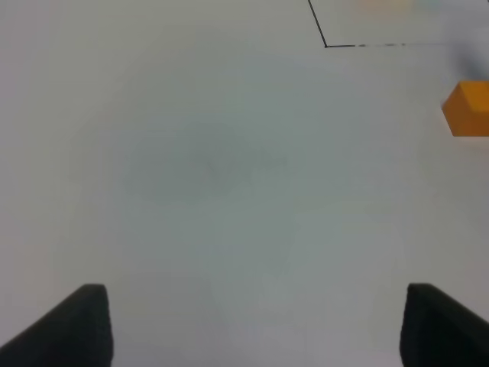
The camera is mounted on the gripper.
Operator: Which direction and how far sideways to align the fingertips with the orange block at (466, 108)? Give it in mm.
Robot: 201 right
Operator: What advance is still needed to bring the fingertips level with the orange block at (466, 108)? Give it in mm. Digits only.
Robot: 325
